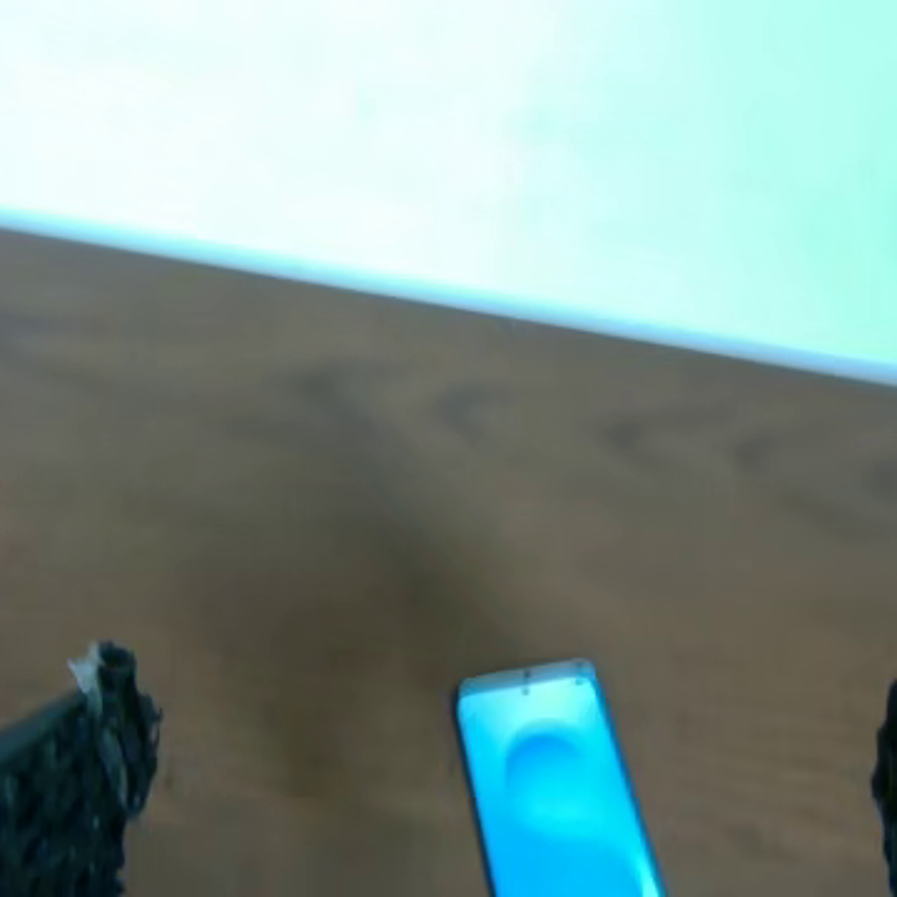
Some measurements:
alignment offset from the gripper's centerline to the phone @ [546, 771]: Right by 1 cm / down by 23 cm.
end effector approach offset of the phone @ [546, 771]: 20 cm.
